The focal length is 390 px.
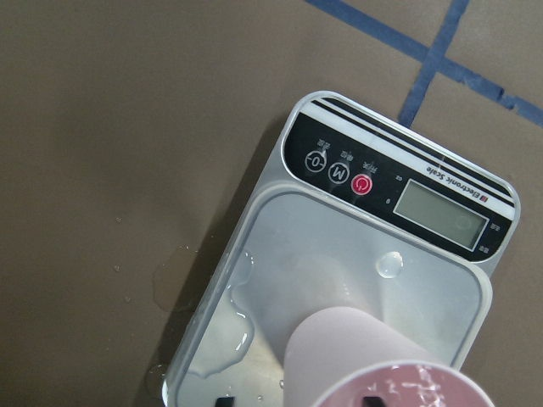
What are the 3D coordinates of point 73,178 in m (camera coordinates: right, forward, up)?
(-0.115, 0.229, 0.016)

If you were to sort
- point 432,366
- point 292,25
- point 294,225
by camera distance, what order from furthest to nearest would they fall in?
point 292,25 → point 294,225 → point 432,366

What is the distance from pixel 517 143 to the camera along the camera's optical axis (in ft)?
0.810

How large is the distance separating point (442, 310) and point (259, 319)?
0.330 feet

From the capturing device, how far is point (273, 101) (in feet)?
0.764

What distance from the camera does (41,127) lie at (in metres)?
0.225

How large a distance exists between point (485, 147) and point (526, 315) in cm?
11.5

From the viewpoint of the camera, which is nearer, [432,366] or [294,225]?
[432,366]

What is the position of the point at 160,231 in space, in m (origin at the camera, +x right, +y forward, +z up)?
(-0.066, 0.235, -0.015)

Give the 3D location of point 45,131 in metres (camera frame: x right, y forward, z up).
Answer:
(-0.129, 0.225, 0.043)

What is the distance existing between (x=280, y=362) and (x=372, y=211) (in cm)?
9.7

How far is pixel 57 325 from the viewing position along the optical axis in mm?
236

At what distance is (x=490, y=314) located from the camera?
257 millimetres

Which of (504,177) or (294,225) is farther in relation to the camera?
(504,177)

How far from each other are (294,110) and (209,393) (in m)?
0.160

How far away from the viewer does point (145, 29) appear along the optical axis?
224 millimetres

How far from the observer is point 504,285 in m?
0.256

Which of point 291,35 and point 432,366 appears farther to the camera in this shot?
point 291,35

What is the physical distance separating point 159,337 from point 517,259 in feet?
0.764

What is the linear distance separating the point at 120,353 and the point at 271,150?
15.3 centimetres

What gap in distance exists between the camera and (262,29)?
22.9 cm

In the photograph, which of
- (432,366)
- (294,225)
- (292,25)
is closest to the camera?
(432,366)

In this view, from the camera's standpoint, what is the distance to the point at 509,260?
254 mm
